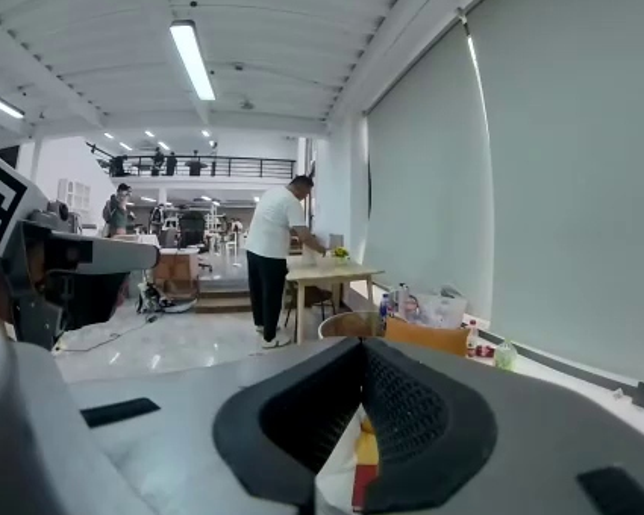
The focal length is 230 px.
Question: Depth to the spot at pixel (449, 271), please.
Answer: 140.8 cm

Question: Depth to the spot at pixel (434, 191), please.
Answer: 147.0 cm

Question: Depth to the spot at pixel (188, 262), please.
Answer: 306.7 cm

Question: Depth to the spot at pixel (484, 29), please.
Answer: 73.5 cm

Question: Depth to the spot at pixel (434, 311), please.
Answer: 141.0 cm

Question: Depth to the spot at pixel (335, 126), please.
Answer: 307.9 cm

